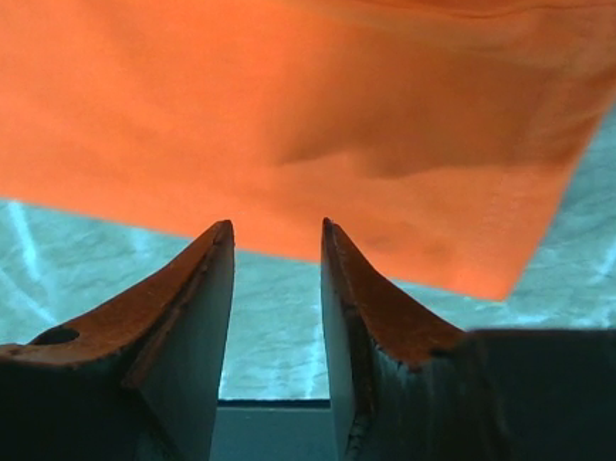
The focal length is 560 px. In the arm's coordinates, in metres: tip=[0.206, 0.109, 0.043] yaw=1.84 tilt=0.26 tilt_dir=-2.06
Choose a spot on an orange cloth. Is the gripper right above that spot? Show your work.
Orange cloth: pixel (379, 30)
Going straight down, the gripper lands at: (299, 158)
Error right in the image ~ 0.021 m
Error up in the image ~ 0.046 m
Image right, in the arm's axes = (cos(yaw), sin(yaw)) = (cos(1.84), sin(1.84)) = (-0.266, 0.964)
Image up, in the arm's axes = (-sin(yaw), cos(yaw)) = (-0.964, -0.266)
Move = error right * image right + error up * image up = 0.021 * (-0.266, 0.964) + 0.046 * (-0.964, -0.266) = (-0.050, 0.008) m
Target = tip + move = (0.206, 0.109) + (-0.050, 0.008) = (0.156, 0.117) m
Length of the move = sqrt((-0.050)**2 + 0.008**2) = 0.051 m
Lined up (within 0.02 m)? 0.051 >= 0.02, so no
